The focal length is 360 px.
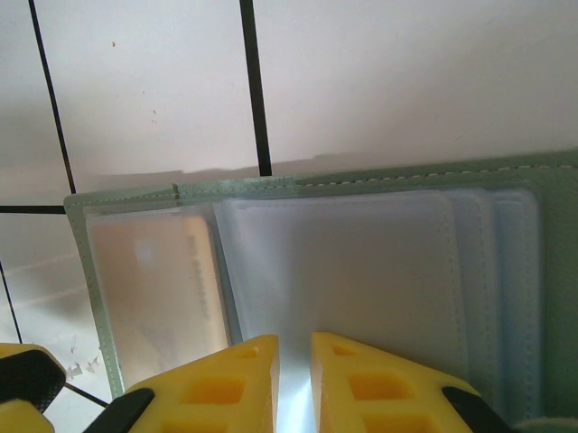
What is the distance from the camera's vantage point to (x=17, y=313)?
211 mm

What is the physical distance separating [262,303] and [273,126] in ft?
0.149

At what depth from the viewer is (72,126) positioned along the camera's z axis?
0.138 m

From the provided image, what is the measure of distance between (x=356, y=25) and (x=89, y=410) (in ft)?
0.715

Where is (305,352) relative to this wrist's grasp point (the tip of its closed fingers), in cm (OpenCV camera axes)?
(0.2, -0.1, -0.3)

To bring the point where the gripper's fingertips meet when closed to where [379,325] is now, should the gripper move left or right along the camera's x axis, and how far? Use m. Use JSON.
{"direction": "right", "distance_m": 0.018}

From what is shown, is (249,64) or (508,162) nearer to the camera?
(508,162)

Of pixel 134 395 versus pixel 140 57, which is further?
pixel 140 57

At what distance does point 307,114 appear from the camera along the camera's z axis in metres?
0.085

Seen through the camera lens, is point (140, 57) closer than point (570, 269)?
No

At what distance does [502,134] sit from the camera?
0.065m

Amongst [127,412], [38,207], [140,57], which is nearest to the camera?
[127,412]

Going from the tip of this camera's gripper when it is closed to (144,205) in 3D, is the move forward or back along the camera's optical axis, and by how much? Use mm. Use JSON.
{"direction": "forward", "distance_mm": 29}

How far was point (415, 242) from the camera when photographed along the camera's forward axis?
69mm

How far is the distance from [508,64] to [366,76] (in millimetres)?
26

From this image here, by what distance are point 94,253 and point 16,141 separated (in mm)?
82

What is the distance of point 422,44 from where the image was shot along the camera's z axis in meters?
0.069

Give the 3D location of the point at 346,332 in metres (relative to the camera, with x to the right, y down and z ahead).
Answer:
(0.013, 0.026, 0.082)

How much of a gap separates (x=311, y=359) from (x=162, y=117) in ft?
0.273

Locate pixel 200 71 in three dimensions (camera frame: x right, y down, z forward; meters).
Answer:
(-0.025, -0.041, 0.099)

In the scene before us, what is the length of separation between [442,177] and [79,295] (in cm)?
16.4

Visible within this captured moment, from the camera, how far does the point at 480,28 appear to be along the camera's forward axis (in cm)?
6.3

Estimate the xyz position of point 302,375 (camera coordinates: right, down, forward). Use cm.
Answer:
(0.4, 4.1, 9.3)

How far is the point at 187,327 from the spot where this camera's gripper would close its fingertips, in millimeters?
37

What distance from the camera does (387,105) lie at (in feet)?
0.245

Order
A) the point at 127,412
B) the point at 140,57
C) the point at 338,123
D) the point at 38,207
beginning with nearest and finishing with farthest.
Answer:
the point at 127,412
the point at 338,123
the point at 140,57
the point at 38,207

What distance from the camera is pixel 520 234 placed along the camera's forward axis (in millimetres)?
62
